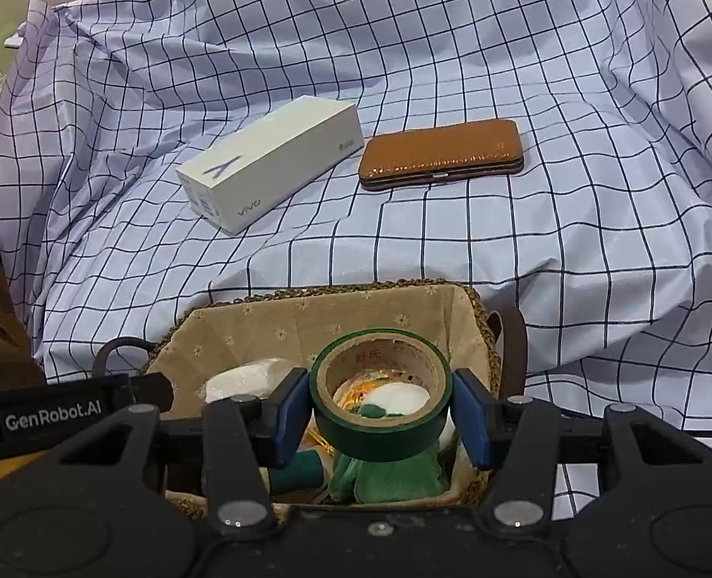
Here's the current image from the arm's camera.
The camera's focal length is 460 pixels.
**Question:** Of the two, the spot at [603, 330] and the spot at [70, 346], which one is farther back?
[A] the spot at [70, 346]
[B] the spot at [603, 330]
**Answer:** [A]

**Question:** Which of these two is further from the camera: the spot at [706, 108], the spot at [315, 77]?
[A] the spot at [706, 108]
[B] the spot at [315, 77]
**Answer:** [B]

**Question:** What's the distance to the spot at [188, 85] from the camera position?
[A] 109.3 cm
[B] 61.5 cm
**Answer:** [B]

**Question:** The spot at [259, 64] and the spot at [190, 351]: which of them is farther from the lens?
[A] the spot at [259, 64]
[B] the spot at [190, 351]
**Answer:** [A]

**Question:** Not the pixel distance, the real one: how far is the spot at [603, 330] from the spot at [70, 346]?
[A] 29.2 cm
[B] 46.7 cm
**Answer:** [B]

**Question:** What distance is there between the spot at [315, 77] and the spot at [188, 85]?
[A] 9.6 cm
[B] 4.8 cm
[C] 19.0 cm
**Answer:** [C]

